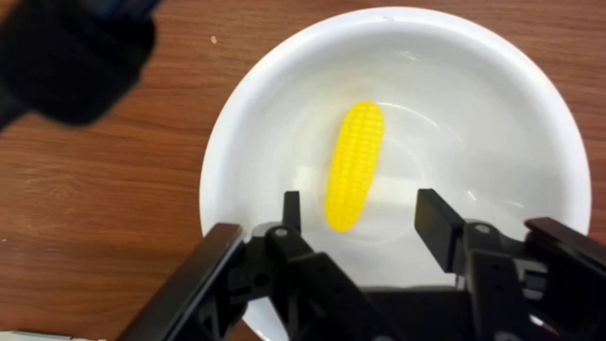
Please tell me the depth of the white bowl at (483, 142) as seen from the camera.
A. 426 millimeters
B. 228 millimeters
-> B
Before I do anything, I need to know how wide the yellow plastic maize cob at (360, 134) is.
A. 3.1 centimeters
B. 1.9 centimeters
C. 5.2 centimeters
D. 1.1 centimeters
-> A
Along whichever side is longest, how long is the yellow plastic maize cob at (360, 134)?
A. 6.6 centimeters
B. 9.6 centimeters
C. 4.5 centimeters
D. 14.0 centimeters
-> B
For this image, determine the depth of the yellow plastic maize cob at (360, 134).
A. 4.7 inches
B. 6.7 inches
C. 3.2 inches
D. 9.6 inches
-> D
